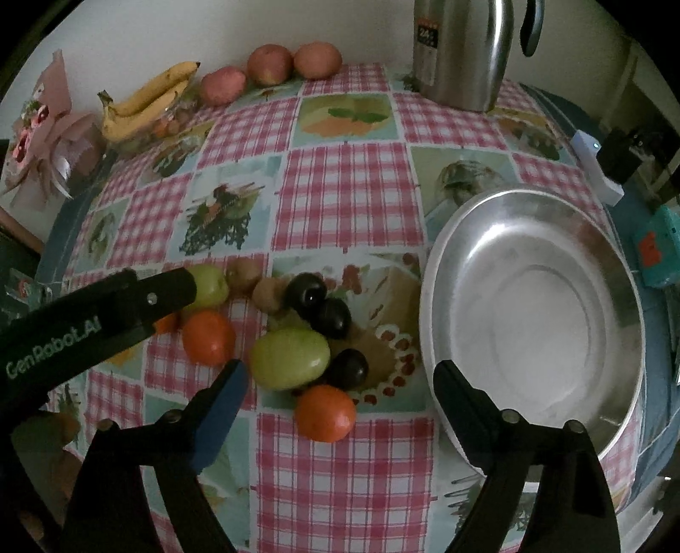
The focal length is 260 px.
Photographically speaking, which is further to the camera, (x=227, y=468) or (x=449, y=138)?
(x=449, y=138)

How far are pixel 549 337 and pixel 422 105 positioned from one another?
289 millimetres

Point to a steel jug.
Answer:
(463, 51)

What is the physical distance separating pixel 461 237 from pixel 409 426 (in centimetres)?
13.2

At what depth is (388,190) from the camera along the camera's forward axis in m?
0.209

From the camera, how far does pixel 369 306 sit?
180mm

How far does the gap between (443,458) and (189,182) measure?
360mm

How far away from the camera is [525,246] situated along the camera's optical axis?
6.94 inches

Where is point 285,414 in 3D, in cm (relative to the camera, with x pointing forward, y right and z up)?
(16.2, -3.6, -8.3)

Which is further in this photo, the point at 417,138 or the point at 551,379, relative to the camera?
the point at 417,138

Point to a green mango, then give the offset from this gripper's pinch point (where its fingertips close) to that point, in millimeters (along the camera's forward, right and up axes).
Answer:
(290, 358), offset (14, -29, -1)

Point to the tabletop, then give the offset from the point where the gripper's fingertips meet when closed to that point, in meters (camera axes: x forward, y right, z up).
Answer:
(340, 204), offset (0.080, 0.000, 0.110)

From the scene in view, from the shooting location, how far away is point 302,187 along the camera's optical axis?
0.220m

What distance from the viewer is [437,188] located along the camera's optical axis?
0.205 m

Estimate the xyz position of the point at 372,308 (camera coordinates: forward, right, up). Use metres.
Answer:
(0.179, 0.023, -0.011)

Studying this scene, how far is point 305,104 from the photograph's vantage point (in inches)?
10.59

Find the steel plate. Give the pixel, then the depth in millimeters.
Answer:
(531, 319), 160 millimeters

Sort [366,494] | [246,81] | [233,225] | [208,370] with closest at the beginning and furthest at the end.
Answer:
1. [366,494]
2. [208,370]
3. [233,225]
4. [246,81]

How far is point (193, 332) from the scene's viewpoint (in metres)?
0.155

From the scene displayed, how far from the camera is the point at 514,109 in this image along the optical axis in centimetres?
24.2

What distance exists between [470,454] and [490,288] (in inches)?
5.33
